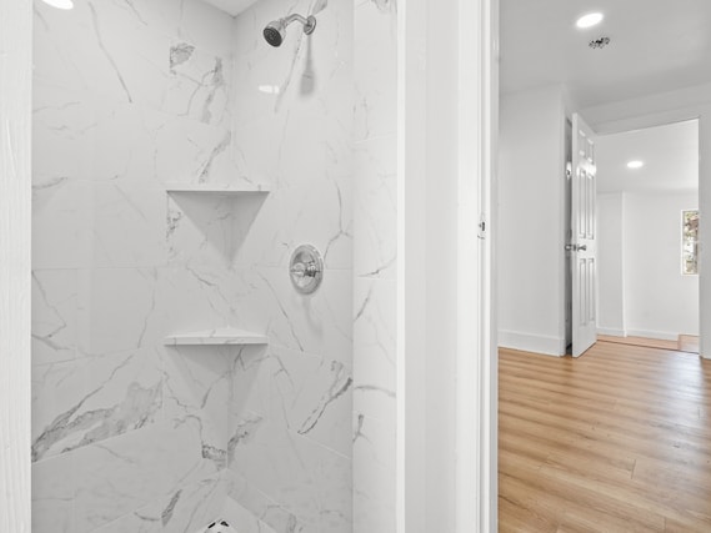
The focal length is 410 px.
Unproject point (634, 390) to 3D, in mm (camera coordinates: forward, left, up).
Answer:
(2984, -1982, -880)

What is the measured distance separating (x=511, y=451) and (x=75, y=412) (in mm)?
1863

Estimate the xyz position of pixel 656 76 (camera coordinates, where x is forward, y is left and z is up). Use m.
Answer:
(3.59, -2.57, 1.62)

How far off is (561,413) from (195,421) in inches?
81.4

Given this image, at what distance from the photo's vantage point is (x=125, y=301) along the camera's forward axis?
1.55m

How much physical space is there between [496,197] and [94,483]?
1665 millimetres

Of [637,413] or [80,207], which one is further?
[637,413]

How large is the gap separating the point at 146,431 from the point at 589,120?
4791mm

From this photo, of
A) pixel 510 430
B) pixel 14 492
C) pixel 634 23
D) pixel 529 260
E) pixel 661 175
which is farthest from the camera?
pixel 661 175

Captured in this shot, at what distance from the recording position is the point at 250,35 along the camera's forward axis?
1.77 m

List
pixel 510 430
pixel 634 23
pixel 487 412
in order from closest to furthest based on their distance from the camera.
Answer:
pixel 487 412
pixel 510 430
pixel 634 23

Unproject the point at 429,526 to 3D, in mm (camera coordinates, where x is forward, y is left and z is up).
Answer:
(1029, -182, -645)

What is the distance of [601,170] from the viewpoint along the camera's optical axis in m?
6.67

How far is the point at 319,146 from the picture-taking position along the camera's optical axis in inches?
58.5

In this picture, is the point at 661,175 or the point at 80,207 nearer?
the point at 80,207

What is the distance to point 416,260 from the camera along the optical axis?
3.26 feet

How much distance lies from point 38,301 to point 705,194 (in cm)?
485

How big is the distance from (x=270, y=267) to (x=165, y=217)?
47 centimetres

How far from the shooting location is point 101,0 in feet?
4.76

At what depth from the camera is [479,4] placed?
3.43ft

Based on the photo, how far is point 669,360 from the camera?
12.6ft

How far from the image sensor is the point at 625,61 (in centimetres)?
332

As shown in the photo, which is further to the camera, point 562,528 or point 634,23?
point 634,23
